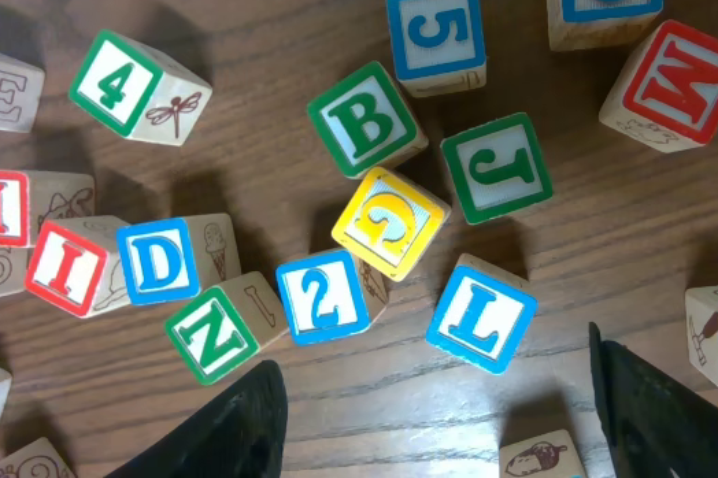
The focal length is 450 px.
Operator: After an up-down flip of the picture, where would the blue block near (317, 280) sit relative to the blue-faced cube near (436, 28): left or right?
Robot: left
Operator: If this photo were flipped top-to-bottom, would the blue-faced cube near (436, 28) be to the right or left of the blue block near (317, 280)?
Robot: right
